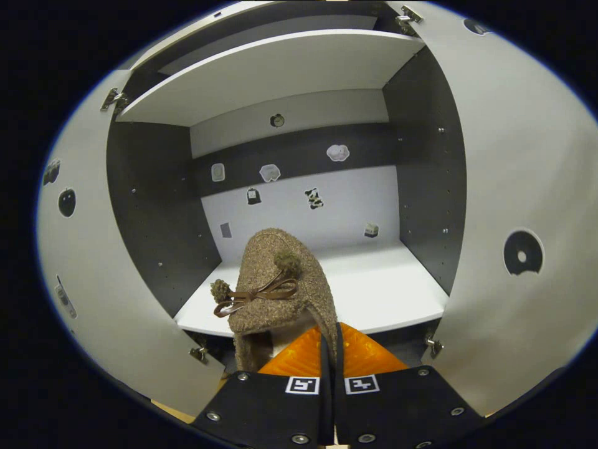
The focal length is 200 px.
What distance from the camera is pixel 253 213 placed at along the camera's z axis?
522mm

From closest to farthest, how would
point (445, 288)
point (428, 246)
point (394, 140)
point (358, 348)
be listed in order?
point (358, 348) → point (445, 288) → point (428, 246) → point (394, 140)

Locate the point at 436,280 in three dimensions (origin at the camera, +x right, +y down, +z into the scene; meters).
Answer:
(0.247, 0.116, 0.287)

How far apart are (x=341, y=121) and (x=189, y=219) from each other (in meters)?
0.470

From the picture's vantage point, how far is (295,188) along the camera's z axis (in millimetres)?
488

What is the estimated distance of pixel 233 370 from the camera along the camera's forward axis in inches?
14.38

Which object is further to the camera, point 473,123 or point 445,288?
point 445,288

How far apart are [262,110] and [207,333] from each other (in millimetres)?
575

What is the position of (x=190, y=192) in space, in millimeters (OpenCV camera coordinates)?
(-298, -99, 482)

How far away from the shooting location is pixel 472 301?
0.150 metres

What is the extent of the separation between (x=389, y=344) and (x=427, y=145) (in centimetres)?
47.2

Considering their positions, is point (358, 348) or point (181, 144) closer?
point (358, 348)

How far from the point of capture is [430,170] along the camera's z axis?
0.849 ft

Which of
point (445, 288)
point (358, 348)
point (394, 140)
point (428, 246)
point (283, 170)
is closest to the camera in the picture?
point (358, 348)

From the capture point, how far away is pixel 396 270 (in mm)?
362

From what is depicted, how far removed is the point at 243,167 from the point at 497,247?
20.82 inches

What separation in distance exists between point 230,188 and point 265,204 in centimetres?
10.7

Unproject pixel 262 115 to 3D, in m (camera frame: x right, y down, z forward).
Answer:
(-0.103, -0.313, 0.436)

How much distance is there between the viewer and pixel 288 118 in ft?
1.416

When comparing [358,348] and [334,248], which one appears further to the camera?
[334,248]

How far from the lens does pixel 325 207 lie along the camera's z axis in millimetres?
495

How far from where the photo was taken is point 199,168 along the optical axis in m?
0.494

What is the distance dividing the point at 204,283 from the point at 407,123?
2.041 feet
